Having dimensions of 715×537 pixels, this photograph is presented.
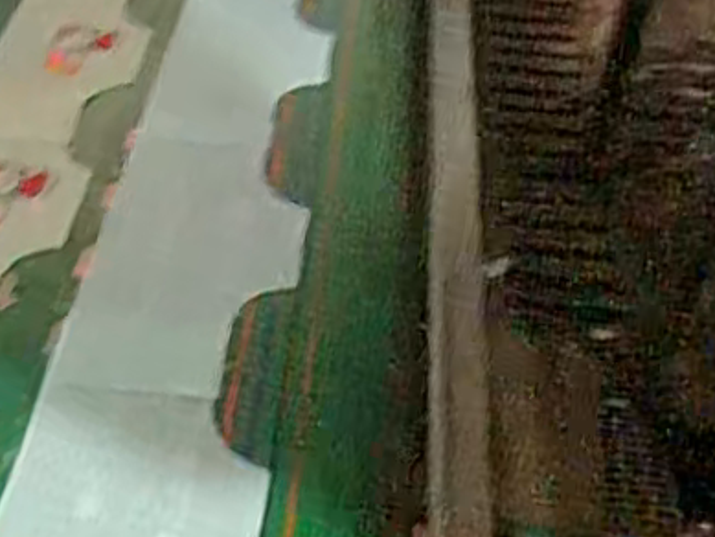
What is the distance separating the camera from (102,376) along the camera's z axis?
2.282 feet

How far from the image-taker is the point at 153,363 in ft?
2.341

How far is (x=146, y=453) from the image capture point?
660 millimetres

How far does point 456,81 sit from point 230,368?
51.6cm

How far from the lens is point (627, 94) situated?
1.129 meters

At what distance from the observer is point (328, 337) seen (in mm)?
797

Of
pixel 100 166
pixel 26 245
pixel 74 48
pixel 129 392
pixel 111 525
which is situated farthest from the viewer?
pixel 74 48

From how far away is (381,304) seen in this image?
83.2 centimetres

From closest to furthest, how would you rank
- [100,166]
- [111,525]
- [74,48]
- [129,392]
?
[111,525]
[129,392]
[100,166]
[74,48]

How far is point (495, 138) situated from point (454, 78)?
90 mm

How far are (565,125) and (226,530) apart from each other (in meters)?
0.651

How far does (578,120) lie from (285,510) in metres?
0.621

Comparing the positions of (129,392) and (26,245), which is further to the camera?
(26,245)

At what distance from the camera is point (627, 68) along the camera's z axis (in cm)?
110.3

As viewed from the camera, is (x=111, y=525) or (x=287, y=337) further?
(x=287, y=337)

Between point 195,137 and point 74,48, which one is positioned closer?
point 195,137

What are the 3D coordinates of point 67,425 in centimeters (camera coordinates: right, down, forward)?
(-18.4, 9.9, 66.5)

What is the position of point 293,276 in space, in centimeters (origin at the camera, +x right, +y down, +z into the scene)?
(-4.9, 0.6, 80.3)

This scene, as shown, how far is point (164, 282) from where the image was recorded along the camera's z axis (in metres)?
0.785

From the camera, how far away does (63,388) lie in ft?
2.239

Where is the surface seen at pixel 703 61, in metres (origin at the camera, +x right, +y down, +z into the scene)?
(0.370, -0.223, 1.139)

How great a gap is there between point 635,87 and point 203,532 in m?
0.726

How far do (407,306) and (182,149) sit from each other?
0.737 ft
